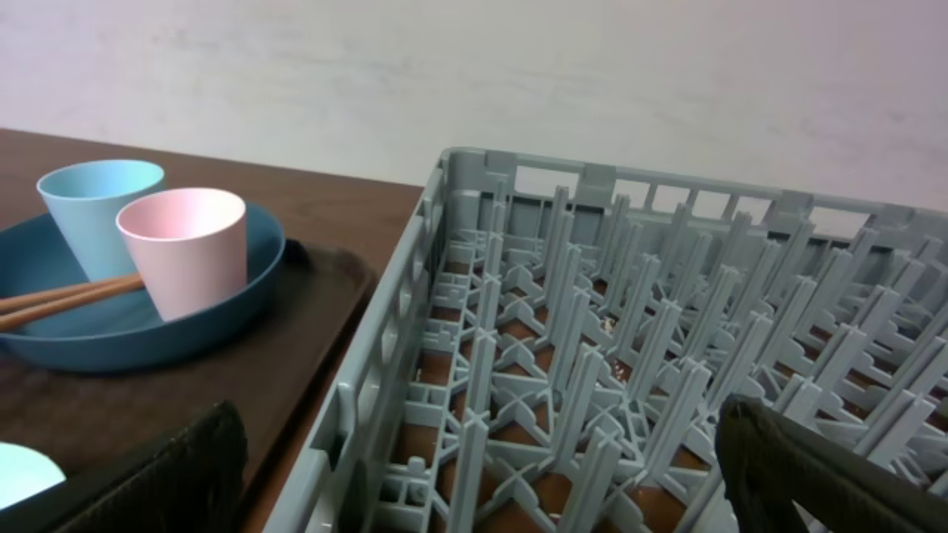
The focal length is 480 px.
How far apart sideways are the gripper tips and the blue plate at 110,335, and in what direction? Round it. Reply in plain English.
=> That's 20 cm to the left.
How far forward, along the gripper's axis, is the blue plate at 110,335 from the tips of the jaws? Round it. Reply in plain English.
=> Something like 15 cm.
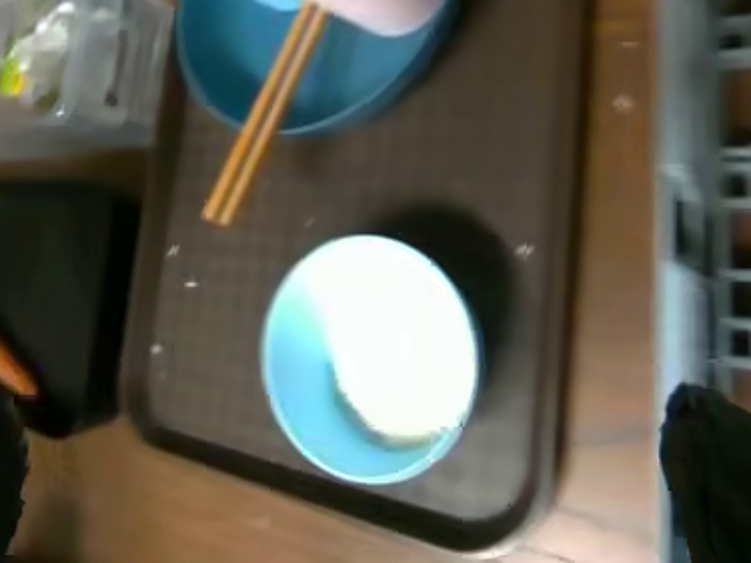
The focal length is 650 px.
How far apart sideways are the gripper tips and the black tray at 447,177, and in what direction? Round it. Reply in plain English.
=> That's 6 cm to the right.
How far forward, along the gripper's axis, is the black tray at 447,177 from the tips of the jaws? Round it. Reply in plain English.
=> Something like 27 cm.
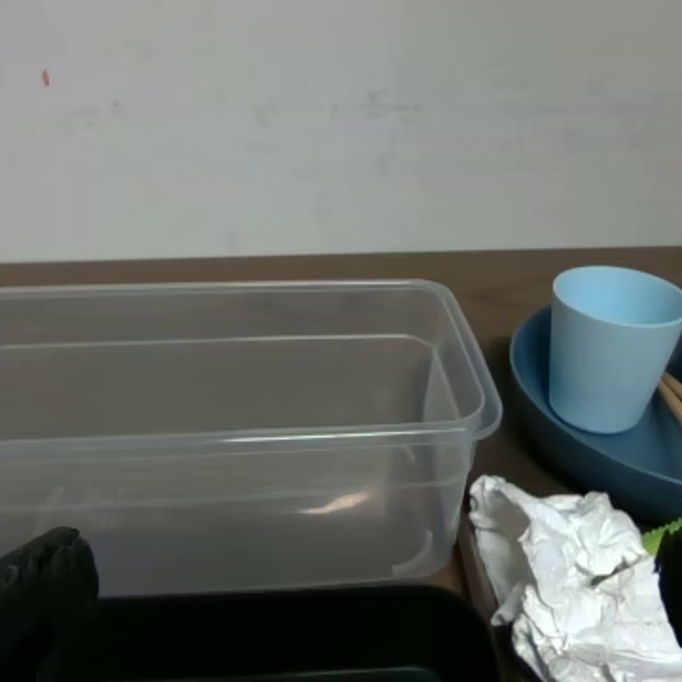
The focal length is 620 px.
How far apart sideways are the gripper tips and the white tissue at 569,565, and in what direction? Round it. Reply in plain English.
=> That's 8 cm to the right.
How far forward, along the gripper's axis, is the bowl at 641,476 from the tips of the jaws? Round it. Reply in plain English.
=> Something like 16 cm.
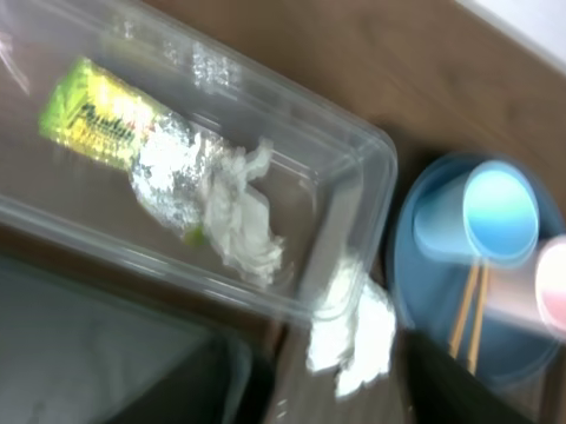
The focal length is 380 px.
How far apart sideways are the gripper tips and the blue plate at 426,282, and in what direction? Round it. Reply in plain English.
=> That's 11 cm to the right.
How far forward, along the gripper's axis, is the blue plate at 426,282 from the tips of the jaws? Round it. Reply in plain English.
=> Something like 23 cm.
